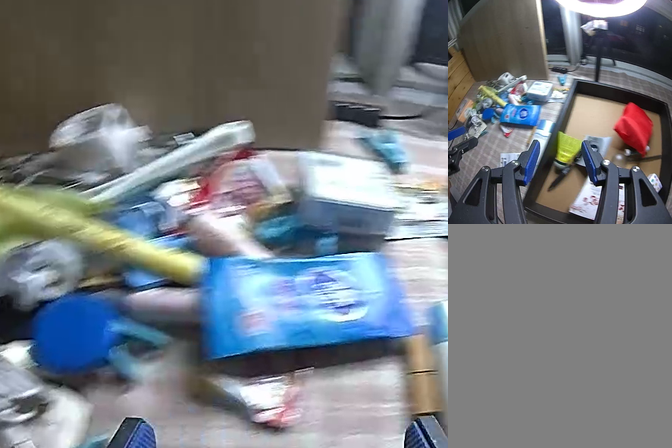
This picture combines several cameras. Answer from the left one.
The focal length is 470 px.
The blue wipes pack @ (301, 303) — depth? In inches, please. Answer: 10.2 inches
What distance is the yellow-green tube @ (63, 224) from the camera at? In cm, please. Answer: 28.3 centimetres
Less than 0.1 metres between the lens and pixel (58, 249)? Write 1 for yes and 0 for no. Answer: 0
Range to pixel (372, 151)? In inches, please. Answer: 15.5 inches
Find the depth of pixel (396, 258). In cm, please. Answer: 30.9 centimetres
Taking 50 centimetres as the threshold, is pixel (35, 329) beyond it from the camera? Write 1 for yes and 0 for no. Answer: 0
